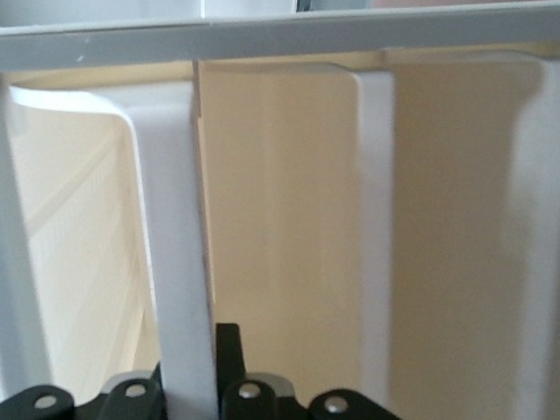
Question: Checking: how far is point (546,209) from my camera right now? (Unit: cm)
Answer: 20.2 cm

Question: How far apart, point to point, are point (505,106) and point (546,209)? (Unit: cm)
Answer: 4.3 cm

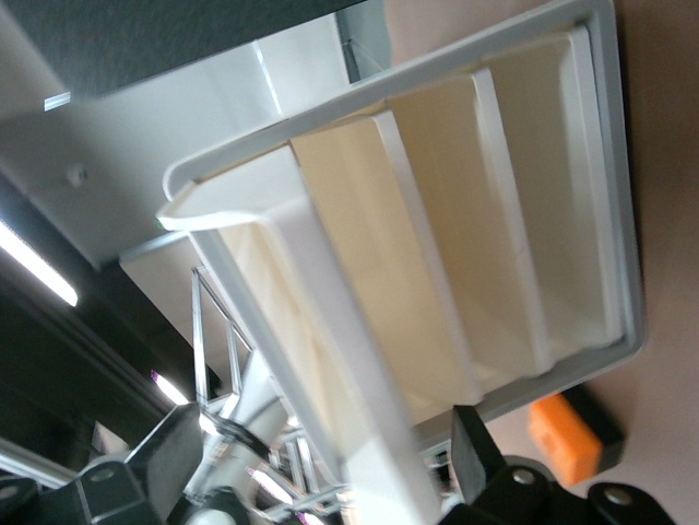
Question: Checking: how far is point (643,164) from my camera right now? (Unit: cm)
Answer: 28.7 cm

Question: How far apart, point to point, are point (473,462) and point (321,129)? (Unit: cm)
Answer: 20.1 cm

